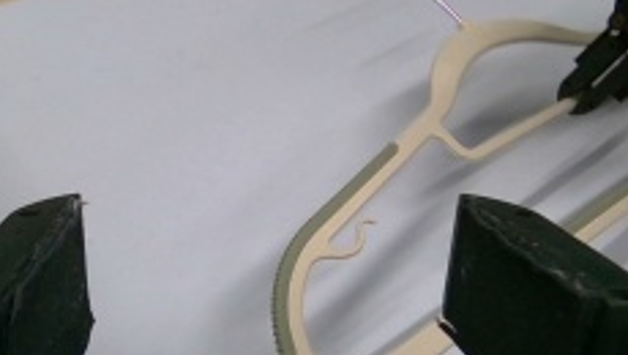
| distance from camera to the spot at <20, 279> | 7.2 cm |
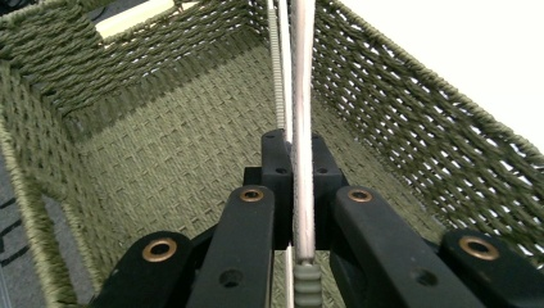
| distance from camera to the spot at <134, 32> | 28.5 cm |
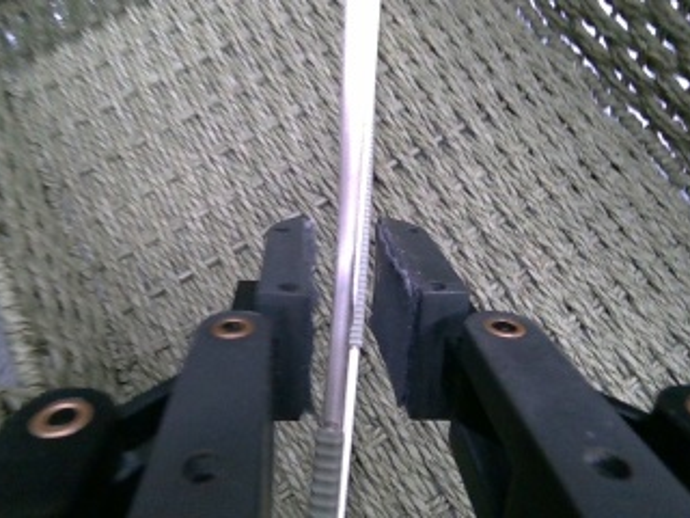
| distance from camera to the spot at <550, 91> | 23.0 cm |
